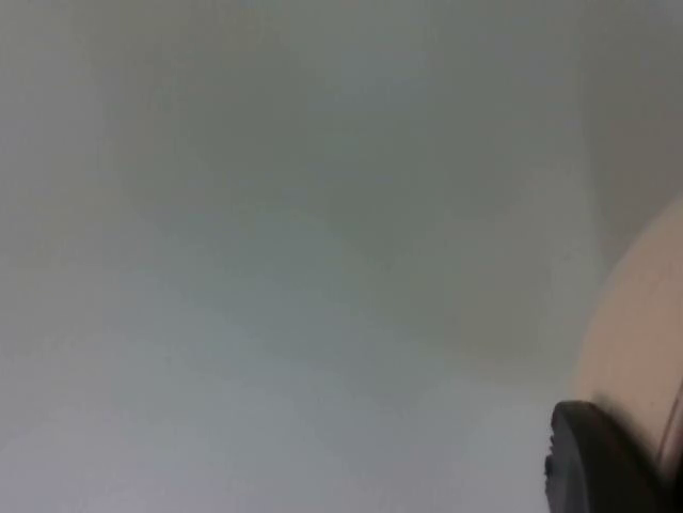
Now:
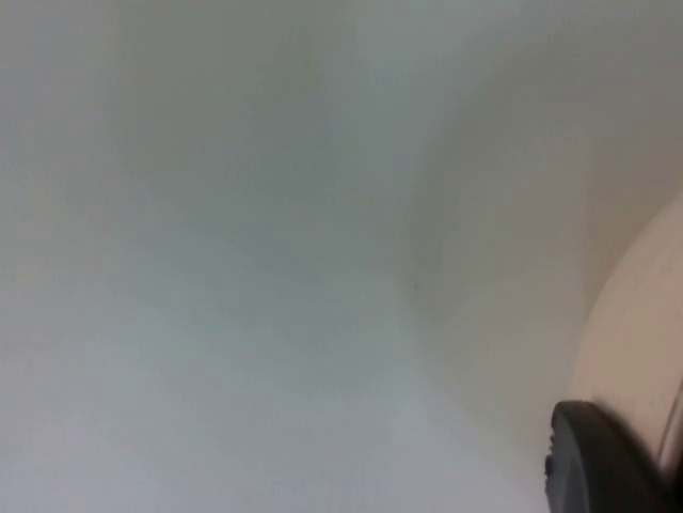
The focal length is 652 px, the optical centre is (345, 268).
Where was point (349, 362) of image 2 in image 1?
[121, 425]
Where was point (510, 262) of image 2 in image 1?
[227, 329]
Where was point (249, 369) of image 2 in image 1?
[45, 442]
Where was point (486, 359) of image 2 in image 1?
[226, 405]
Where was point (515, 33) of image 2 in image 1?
[191, 164]
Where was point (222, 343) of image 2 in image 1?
[21, 426]
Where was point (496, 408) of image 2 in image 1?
[242, 442]
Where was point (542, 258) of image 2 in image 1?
[250, 322]
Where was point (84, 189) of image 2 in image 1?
out of view
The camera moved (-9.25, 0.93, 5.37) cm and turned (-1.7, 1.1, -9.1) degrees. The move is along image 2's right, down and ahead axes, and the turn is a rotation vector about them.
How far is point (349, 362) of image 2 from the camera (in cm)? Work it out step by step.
In image 1: (121, 425)
Lens distortion: small
Corrected for the turn = (121, 425) rotated by (1.7, -1.1, 9.1) degrees = (88, 367)
Disparity in x = 88 − 349 = -261 px
Pixels from centre = 88 − 345 = -257 px
Depth = (focal length × move right − pixels from centre × move ahead) ÷ disparity = (652 × (-9.25) − (-257) × 5.37) ÷ (-261) = (-6031 − (-1380.09)) ÷ (-261) = -4650.91 ÷ (-261) = 17.8 cm
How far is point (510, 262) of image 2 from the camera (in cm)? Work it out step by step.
In image 1: (227, 329)
Lens distortion: small
Corrected for the turn = (227, 329) rotated by (1.7, -1.1, 9.1) degrees = (208, 289)
Disparity in x = 208 − 510 = -302 px
Pixels from centre = 208 − 345 = -137 px
Depth = (focal length × move right − pixels from centre × move ahead) ÷ disparity = (652 × (-9.25) − (-137) × 5.37) ÷ (-302) = (-6031 − (-735.69)) ÷ (-302) = -5295.31 ÷ (-302) = 17.5 cm
